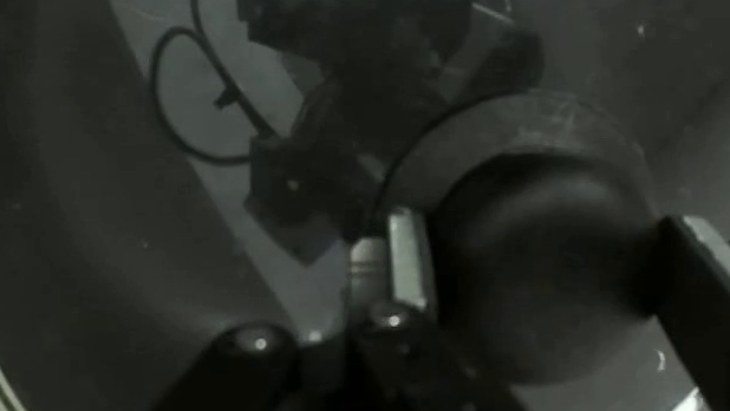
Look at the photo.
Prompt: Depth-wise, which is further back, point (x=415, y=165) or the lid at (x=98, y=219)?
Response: the lid at (x=98, y=219)

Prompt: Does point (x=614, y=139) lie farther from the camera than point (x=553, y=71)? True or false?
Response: false

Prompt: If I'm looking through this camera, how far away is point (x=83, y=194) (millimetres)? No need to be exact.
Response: roughly 200 millimeters

